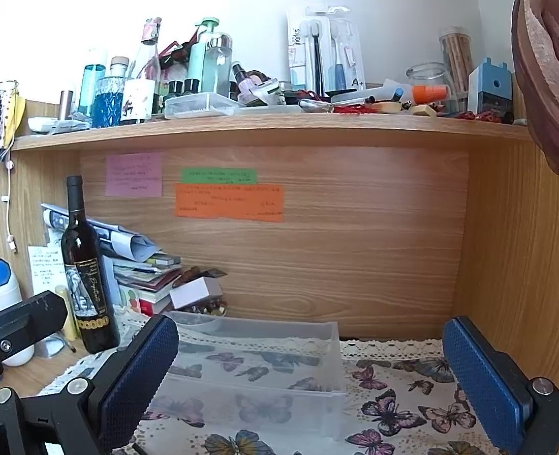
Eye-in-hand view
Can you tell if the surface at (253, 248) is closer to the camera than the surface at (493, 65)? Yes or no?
no

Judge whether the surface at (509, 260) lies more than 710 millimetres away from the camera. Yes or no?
no

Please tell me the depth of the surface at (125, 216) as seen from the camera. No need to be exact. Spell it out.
six hundred three millimetres

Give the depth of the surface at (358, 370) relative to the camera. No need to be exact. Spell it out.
four hundred twenty-eight millimetres

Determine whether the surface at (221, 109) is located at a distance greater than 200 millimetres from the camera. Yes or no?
yes

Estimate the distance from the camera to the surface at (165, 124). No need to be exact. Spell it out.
three hundred twenty-one millimetres

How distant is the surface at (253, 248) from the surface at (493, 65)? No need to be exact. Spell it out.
four hundred eighty-one millimetres

